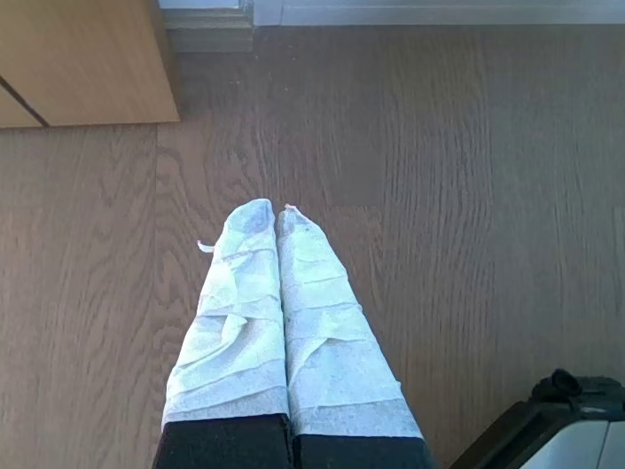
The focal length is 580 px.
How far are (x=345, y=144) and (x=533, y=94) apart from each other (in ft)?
0.748

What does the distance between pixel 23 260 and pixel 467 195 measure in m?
0.518

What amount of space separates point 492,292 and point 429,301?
72 mm

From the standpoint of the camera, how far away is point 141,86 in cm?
54.2

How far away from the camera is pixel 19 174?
0.631m

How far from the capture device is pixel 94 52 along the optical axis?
463 mm

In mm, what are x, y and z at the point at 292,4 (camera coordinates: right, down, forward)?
(-26, -260, 661)

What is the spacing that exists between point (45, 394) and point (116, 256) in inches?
6.92

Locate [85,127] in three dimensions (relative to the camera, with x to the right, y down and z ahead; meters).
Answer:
(-0.268, -0.127, 0.647)

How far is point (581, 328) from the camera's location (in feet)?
2.280

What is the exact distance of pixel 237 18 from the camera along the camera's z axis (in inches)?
24.76

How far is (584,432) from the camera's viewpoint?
418 mm

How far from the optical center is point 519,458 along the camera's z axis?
419mm

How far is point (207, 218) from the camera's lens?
2.146 feet

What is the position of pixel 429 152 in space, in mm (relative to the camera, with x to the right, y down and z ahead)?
(131, -94, 699)

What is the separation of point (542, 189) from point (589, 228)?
0.067 m

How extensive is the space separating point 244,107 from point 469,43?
277mm

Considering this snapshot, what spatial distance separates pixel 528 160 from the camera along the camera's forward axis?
2.340ft

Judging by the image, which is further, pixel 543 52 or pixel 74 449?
pixel 543 52
